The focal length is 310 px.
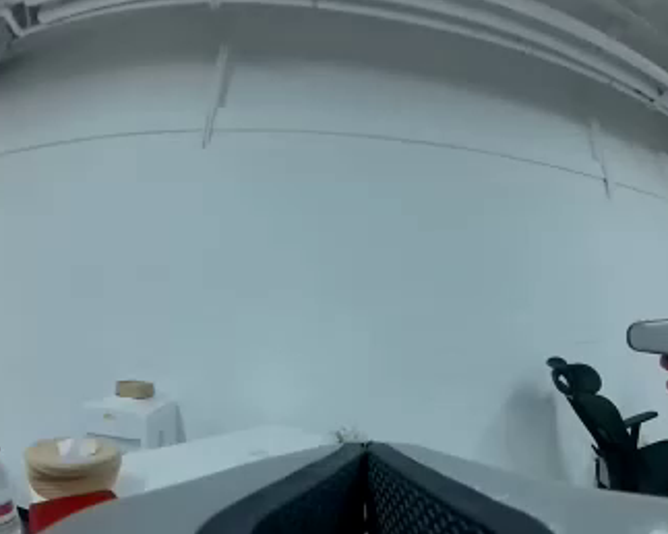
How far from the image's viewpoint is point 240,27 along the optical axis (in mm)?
1768

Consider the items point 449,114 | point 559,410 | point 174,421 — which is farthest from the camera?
point 449,114

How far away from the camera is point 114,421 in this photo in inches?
39.19

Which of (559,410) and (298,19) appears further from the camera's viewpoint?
(298,19)

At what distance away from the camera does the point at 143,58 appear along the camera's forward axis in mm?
1661

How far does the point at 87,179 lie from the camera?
1475 millimetres

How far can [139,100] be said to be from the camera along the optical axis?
62.77 inches

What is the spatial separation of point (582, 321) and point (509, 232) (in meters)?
0.74

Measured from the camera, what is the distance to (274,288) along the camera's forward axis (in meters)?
1.44

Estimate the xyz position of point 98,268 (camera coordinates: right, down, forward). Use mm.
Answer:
(-1176, -6, 1386)

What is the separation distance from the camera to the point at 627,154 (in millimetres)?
1894

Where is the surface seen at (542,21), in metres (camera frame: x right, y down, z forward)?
(1.171, -1.467, 1.326)

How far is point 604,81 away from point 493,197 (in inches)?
51.50

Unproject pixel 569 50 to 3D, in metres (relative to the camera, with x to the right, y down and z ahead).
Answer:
(1.441, -1.406, 1.431)

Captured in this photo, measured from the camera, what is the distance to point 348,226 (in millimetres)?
1536

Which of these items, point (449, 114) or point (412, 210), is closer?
point (412, 210)

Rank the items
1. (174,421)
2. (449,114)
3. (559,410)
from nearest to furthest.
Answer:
(174,421)
(559,410)
(449,114)

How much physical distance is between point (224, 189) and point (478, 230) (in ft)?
4.45

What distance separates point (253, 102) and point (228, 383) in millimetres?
1479

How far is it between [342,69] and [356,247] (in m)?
1.15

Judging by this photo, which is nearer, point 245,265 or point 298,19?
point 245,265

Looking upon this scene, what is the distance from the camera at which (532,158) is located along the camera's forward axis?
5.750 ft

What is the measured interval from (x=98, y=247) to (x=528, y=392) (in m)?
2.38
